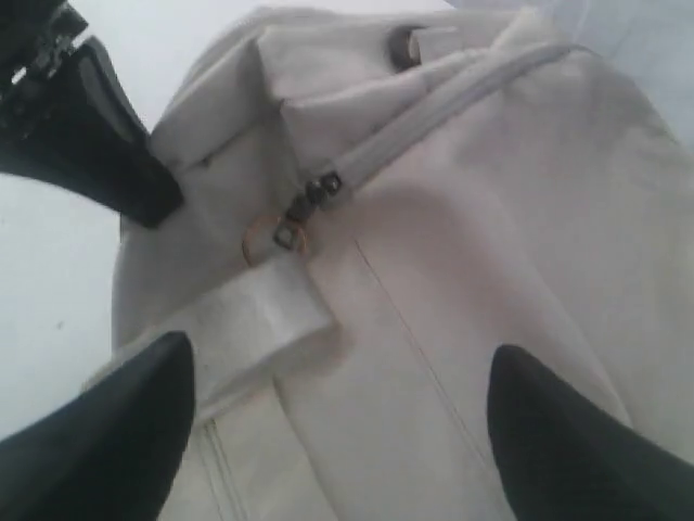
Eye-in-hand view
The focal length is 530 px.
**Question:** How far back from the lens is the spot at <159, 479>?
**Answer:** approx. 10 cm

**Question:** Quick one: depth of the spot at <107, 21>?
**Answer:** approx. 55 cm

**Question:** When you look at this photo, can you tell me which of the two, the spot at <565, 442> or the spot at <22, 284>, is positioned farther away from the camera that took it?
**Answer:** the spot at <22, 284>

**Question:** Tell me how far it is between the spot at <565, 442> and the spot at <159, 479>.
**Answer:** approx. 7 cm

